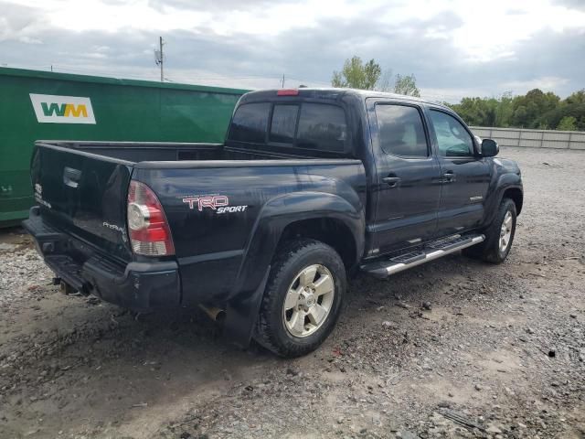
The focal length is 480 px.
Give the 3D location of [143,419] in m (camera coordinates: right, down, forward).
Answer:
(-0.85, 1.14, 2.76)

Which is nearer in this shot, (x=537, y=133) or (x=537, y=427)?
(x=537, y=427)

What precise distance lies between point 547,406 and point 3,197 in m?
6.34

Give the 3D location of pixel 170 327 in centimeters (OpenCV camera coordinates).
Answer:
(-98, 87, 386)

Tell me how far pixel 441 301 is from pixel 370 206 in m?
1.55

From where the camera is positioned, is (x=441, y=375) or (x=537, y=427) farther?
(x=441, y=375)

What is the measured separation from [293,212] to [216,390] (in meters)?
1.24

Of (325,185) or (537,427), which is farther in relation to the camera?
(325,185)

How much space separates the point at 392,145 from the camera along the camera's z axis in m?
4.12

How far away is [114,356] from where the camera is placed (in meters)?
3.43

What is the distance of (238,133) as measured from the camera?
4855 mm

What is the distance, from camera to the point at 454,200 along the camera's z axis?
488 cm

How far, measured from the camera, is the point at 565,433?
9.29 ft

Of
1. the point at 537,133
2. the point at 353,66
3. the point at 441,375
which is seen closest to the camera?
the point at 441,375

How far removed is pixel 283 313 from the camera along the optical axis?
10.7 ft

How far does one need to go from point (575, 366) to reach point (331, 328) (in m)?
1.83

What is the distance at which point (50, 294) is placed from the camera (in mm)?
4426

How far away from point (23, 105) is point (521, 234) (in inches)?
293

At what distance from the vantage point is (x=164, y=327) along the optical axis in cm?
386

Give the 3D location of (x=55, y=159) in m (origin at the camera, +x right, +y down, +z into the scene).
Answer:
(-1.67, -0.42, 3.40)

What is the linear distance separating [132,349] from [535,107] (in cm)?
5731

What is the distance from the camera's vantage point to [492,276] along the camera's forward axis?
5582 millimetres

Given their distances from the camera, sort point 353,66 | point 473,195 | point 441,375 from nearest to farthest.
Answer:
point 441,375, point 473,195, point 353,66
